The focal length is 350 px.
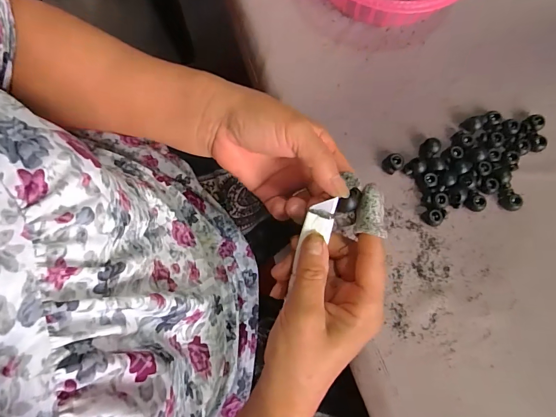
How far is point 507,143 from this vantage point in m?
0.322

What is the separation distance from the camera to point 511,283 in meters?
0.301

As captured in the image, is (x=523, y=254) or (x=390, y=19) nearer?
(x=523, y=254)

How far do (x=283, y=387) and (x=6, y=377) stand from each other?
0.483ft

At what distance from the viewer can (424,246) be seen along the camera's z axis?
1.015ft

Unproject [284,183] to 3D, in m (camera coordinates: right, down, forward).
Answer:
(0.006, -0.021, 0.295)

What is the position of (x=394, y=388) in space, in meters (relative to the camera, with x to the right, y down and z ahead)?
(0.094, 0.144, 0.282)

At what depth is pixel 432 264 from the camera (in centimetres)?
30.6

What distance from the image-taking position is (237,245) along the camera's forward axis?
0.398m

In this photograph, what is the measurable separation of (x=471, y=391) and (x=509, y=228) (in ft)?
0.467

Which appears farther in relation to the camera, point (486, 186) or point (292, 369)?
point (486, 186)

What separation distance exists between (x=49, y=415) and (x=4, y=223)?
84 mm

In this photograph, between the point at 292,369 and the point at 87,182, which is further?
the point at 292,369

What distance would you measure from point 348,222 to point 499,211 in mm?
161

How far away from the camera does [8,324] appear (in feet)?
0.496

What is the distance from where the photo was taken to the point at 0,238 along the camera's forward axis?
0.502 ft

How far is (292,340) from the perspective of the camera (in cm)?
22.4

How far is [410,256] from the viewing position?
307 millimetres

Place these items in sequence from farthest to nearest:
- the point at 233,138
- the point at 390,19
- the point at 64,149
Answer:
1. the point at 390,19
2. the point at 233,138
3. the point at 64,149

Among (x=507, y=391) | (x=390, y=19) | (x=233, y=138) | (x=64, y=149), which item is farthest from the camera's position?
(x=390, y=19)

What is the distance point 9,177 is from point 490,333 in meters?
0.349

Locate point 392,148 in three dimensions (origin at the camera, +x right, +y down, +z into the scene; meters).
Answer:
(0.108, -0.057, 0.332)

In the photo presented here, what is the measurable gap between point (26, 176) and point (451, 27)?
1.315ft
